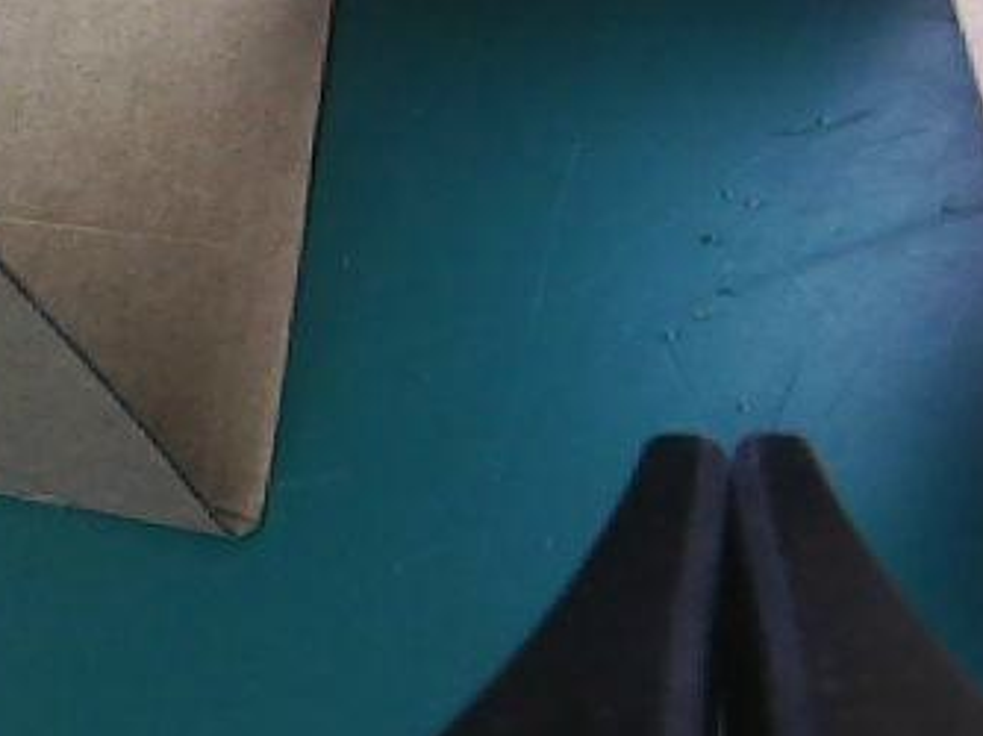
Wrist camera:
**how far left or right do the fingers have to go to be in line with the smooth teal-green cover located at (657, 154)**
1.0cm to the left

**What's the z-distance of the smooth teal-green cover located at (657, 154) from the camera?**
approx. 23.5cm

